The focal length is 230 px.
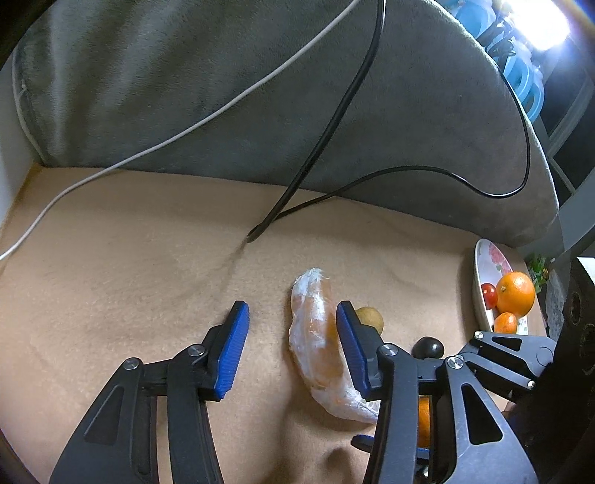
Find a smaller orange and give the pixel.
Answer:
(504, 324)

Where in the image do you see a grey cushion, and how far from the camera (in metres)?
[222,92], 0.104 metres

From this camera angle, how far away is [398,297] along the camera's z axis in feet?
0.453

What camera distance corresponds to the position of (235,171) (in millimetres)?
155

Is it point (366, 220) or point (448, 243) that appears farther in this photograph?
point (448, 243)

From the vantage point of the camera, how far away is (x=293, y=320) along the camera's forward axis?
10.4 cm

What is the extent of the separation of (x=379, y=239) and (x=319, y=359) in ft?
0.349

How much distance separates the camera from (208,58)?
0.274 feet

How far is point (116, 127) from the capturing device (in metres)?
0.101

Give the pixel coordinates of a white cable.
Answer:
[186,131]

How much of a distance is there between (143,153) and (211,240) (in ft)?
0.281

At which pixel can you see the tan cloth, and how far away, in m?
(129, 283), 0.086 m

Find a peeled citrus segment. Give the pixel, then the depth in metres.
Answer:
[316,357], 0.083 metres

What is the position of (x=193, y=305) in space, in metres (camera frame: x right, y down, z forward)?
(-0.045, 0.026, 0.094)

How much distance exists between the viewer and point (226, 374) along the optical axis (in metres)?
0.068

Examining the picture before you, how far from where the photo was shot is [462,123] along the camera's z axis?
121mm

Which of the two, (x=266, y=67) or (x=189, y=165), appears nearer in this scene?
(x=266, y=67)

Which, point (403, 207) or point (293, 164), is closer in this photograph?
point (293, 164)

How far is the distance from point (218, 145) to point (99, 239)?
9.3cm

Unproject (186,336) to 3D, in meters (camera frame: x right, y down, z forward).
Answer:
(-0.045, 0.038, 0.086)

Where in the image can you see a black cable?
(327,129)

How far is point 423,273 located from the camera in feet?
0.523

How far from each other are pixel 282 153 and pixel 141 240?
105mm
